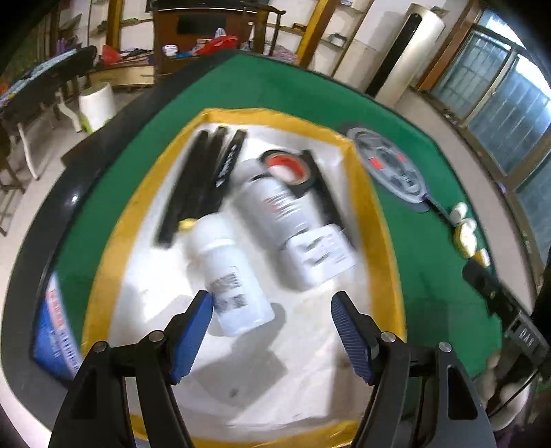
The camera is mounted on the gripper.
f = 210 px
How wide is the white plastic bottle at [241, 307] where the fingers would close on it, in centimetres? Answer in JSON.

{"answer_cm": 3.0}

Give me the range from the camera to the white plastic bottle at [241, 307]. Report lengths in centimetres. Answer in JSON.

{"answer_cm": 11.6}

